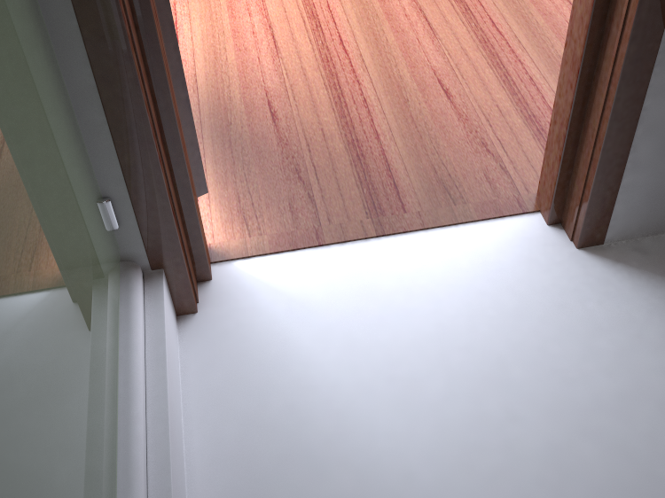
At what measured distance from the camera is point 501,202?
1646 millimetres

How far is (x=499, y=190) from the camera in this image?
167 cm

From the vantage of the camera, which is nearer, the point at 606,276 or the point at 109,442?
the point at 109,442

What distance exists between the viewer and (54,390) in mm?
813

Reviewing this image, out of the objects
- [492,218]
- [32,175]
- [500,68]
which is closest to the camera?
[32,175]

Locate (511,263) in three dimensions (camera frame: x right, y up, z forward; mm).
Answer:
(351, -29, 1527)

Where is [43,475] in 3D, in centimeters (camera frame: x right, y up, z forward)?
(-26, -21, 74)

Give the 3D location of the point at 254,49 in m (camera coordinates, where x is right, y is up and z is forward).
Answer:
(-0.21, 0.53, 2.11)

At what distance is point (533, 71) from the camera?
1.99m

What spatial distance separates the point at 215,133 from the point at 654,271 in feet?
3.34

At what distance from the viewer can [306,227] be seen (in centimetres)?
162

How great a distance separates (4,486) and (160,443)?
51 cm

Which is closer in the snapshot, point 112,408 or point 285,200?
point 112,408

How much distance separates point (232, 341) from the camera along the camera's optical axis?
142cm

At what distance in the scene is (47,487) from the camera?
0.74 metres

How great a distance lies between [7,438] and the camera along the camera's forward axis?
0.66 m

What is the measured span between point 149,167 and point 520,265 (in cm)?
73

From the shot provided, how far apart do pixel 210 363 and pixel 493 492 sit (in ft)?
1.73

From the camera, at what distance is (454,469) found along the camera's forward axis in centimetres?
123

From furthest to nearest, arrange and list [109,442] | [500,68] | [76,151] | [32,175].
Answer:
[500,68], [76,151], [109,442], [32,175]

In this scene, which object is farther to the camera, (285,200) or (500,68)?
(500,68)

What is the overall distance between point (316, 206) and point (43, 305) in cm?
89

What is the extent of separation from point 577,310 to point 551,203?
24 cm
